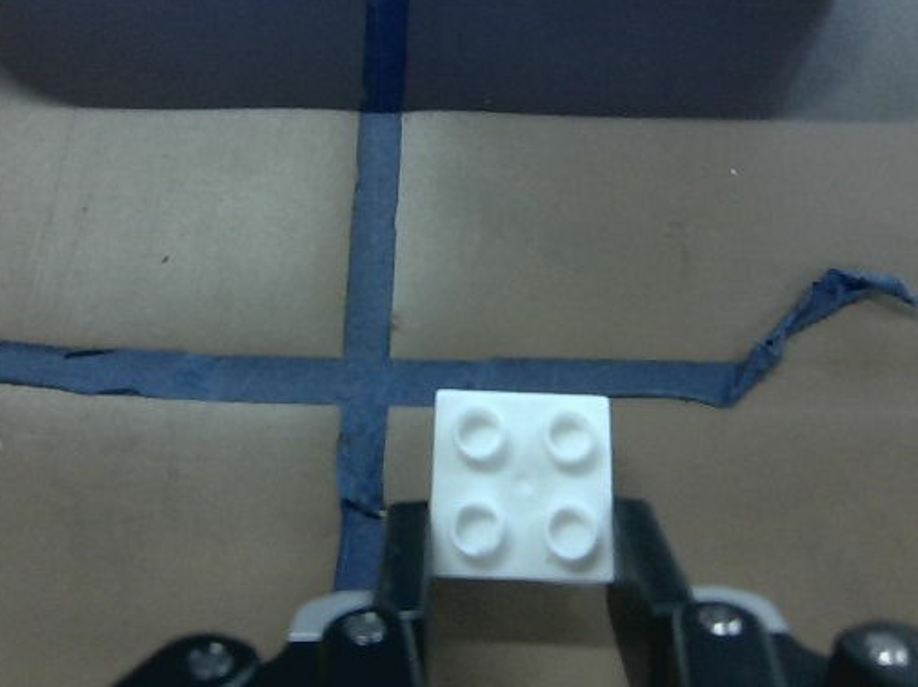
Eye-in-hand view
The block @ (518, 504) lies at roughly 14.2 cm from the camera.
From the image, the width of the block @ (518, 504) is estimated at 3.0 cm.
